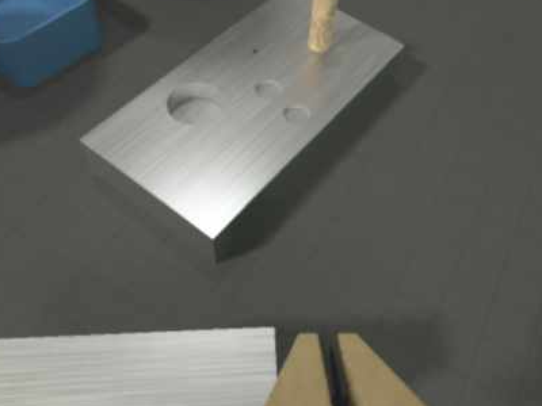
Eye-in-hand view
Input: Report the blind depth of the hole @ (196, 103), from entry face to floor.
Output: 1.1 cm
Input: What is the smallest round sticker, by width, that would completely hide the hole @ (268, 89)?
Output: 1.6 cm
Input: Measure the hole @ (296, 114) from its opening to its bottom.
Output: 0.3 cm
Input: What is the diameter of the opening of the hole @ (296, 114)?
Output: 1.6 cm
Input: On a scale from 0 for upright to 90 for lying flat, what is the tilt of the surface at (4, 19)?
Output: 90 degrees
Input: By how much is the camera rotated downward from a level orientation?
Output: 58 degrees
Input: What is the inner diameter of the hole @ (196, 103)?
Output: 3.4 cm
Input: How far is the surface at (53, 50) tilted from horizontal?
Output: 90 degrees
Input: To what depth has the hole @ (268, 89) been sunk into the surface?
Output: 0.3 cm
